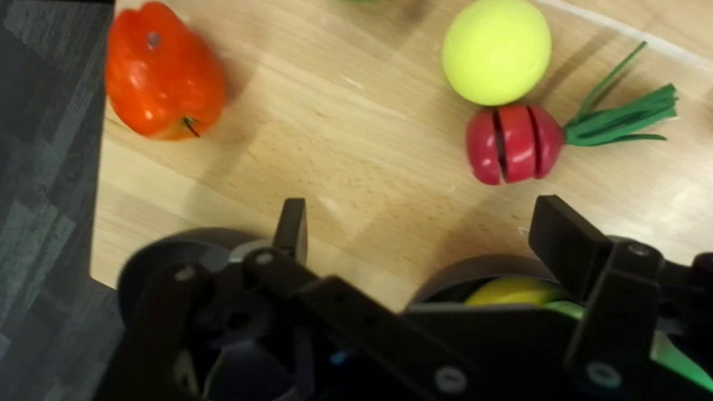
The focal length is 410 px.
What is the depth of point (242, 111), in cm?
33.7
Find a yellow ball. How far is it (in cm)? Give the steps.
Location: (498, 39)
Endpoints: (442, 52), (550, 52)
Span in pixels = 550 - 442 = 108 px
Actual span ≈ 5.9 cm
Distance = focal length × actual span / span in pixels = 410 × 5.9 / 108 = 22.4 cm
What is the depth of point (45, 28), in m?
1.206
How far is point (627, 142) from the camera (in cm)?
27.4
